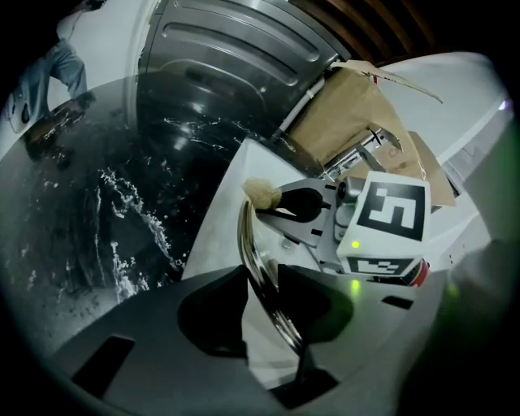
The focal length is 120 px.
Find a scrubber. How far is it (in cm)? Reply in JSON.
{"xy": [262, 193], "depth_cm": 15.2}
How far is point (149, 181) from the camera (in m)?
0.06
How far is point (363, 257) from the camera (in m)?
0.07
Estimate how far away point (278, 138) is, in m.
0.23
